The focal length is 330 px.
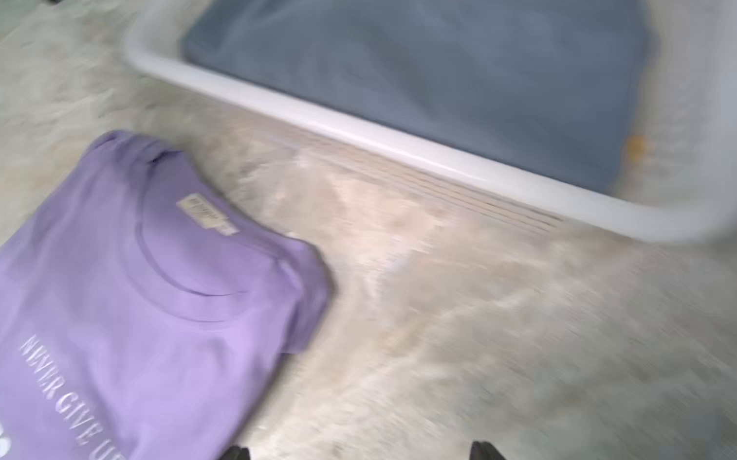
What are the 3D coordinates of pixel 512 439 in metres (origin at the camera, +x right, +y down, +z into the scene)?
(0.081, 0.111, 0.192)

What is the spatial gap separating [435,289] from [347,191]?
0.090 m

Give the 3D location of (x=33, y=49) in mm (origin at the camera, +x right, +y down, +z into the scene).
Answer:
(-367, -184, 336)

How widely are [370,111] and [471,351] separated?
0.154 meters

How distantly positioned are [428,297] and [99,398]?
230 millimetres

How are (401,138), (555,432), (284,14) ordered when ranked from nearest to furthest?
(401,138)
(555,432)
(284,14)

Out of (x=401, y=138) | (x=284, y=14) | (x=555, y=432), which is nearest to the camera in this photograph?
(x=401, y=138)

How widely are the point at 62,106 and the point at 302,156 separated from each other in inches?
10.33

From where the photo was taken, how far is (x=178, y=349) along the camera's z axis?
21.7 cm

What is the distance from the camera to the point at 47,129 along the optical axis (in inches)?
11.77

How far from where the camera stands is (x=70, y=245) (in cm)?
25.2

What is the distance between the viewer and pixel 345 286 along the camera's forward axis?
0.224 m

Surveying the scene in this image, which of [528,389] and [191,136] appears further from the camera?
[191,136]

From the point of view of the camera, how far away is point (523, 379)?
0.654 ft

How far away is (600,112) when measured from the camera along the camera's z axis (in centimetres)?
19.2

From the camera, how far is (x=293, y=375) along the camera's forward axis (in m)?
0.211

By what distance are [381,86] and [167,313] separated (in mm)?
207

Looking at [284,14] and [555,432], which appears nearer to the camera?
[555,432]

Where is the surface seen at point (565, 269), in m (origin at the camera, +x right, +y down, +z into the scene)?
(0.123, 0.023, 0.212)

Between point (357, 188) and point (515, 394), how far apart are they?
0.518 ft

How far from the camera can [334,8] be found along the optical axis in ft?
0.760

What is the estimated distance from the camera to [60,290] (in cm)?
24.1

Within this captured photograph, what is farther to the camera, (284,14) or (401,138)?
(284,14)
